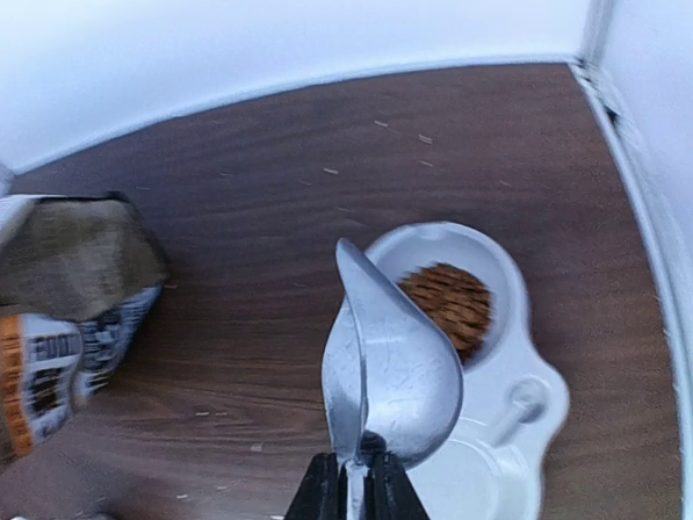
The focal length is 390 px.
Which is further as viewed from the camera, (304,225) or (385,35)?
(385,35)

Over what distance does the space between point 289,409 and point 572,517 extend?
268 mm

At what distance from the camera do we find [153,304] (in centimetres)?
41.2

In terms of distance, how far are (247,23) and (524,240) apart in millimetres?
433

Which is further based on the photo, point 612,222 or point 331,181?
point 331,181

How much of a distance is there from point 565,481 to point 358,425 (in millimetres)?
279

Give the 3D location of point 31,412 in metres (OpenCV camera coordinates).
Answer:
(-0.230, 0.111, 0.209)

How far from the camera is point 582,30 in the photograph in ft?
1.36

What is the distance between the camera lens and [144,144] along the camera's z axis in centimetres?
54.7

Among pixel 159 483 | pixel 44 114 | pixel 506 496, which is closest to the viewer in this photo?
pixel 506 496

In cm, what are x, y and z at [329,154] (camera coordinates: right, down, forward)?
(-2.0, -12.2, 44.6)

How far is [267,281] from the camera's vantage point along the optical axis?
39.4 centimetres

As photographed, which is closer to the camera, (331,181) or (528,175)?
(528,175)

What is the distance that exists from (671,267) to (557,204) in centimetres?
14.6

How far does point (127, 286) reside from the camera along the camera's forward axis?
34.2 centimetres

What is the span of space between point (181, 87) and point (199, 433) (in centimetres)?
49.5

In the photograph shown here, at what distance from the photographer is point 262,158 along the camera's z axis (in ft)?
1.54

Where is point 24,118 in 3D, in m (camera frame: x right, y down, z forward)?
(-0.623, -0.271, 0.550)

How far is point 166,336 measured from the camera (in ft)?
1.29

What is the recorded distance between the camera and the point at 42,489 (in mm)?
343

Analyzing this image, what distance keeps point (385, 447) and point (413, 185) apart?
341 millimetres

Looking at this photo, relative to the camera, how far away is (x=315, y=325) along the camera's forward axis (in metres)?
0.36

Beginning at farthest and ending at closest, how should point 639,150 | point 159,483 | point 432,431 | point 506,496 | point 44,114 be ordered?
point 44,114, point 639,150, point 159,483, point 506,496, point 432,431
